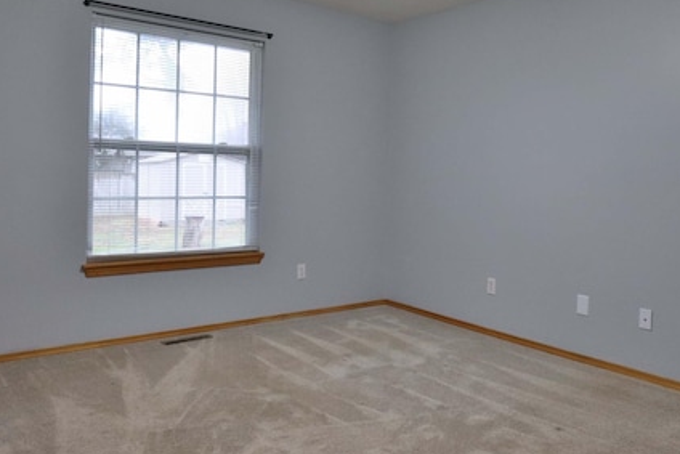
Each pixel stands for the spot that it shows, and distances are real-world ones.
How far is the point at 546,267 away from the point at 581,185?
22.8 inches

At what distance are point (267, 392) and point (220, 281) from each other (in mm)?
1325

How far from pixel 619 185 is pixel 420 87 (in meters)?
1.82

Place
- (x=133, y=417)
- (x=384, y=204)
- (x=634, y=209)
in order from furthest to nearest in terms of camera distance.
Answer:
(x=384, y=204) → (x=634, y=209) → (x=133, y=417)

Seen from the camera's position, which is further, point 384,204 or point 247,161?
point 384,204

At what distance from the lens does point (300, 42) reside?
172 inches

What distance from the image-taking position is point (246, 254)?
4.19 meters

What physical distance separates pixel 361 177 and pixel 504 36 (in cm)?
158

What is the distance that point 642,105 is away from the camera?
3.18 metres

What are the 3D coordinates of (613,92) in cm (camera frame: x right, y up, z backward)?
(160, 79, -331)

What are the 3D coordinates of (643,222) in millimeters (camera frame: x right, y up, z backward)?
(1697, 28, -3208)

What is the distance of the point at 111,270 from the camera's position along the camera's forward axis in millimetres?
3665

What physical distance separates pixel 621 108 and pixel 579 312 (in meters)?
1.24

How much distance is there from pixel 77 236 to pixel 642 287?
3.28 metres

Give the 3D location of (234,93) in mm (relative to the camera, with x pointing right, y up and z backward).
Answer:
(-731, 933, -4090)

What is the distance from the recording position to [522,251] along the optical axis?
3.88 meters

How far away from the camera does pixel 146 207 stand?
3770 millimetres

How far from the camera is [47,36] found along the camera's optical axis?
3.40 meters

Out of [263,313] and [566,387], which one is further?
[263,313]

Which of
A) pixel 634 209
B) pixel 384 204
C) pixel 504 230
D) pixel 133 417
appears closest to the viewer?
pixel 133 417

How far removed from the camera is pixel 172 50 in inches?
148

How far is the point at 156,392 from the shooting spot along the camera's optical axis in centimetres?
300

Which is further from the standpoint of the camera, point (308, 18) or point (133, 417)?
point (308, 18)
